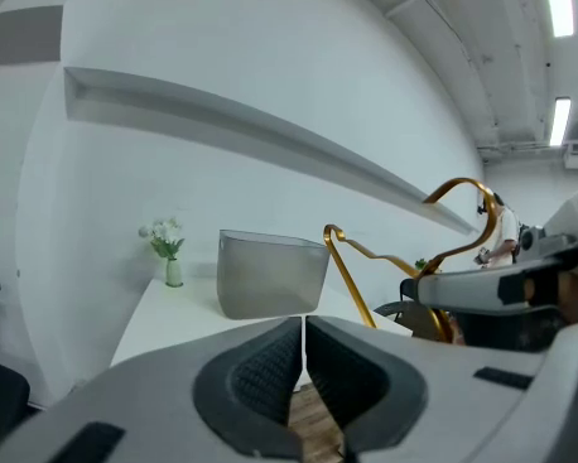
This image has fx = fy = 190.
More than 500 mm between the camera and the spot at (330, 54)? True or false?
True.

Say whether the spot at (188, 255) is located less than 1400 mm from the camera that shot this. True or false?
True.

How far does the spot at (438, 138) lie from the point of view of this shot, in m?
About 1.610 m from the camera.

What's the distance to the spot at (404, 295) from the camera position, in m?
It's about 1.430 m away.

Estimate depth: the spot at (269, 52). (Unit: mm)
Roughly 656 mm.

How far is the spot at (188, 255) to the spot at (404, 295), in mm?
Estimated: 1617 mm.

